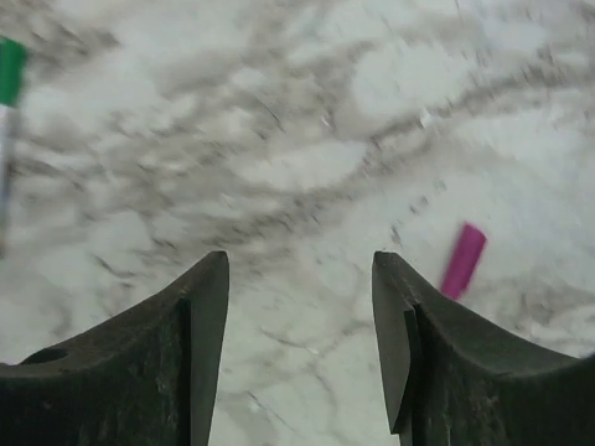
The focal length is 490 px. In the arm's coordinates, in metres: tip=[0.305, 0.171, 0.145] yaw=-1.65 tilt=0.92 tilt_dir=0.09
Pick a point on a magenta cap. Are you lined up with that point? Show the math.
Magenta cap: at (471, 243)
Where the gripper would land if it went straight down: (356, 240)
Error right in the image ≈ 0.062 m
Error up in the image ≈ -0.001 m
Image right, in the arm's axes = (cos(yaw), sin(yaw)) = (cos(-1.65), sin(-1.65)) = (-0.079, -0.997)
Image up, in the arm's axes = (-sin(yaw), cos(yaw)) = (0.997, -0.079)
Move = error right × image right + error up × image up = 0.062 × (-0.079, -0.997) + (-0.001) × (0.997, -0.079) = (-0.006, -0.062) m
Target = tip + move = (0.305, 0.171) + (-0.006, -0.062) = (0.299, 0.109) m
Length of the move = √((-0.006)² + (-0.062)²) = 0.062 m
Lined up (within 0.02 m)? 0.062 ≥ 0.02, so no
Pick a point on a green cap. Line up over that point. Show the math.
Green cap: at (11, 60)
Where the gripper would land if it went straight down: (356, 240)
Error right in the image ≈ -0.208 m
Error up in the image ≈ 0.110 m
Image right, in the arm's axes = (cos(yaw), sin(yaw)) = (cos(-1.65), sin(-1.65)) = (-0.079, -0.997)
Image up, in the arm's axes = (-sin(yaw), cos(yaw)) = (0.997, -0.079)
Move = error right × image right + error up × image up = -0.208 × (-0.079, -0.997) + 0.110 × (0.997, -0.079) = (0.126, 0.199) m
Target = tip + move = (0.305, 0.171) + (0.126, 0.199) = (0.431, 0.370) m
Length of the move = √(0.126² + 0.199²) = 0.236 m
Already lined up (within 0.02 m)? 0.236 ≥ 0.02, so no
